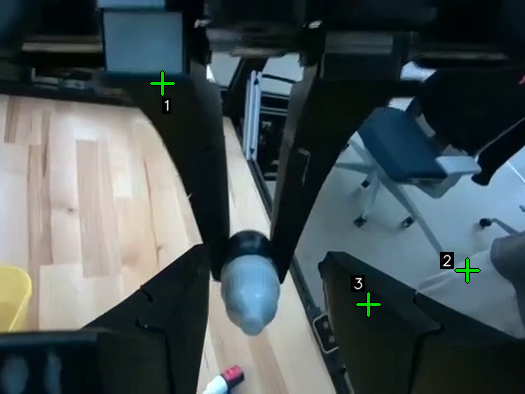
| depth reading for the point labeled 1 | 9.2 cm |
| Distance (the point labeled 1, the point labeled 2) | 107.8 cm |
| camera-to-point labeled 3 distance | 7.9 cm |
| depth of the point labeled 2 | 97.8 cm |
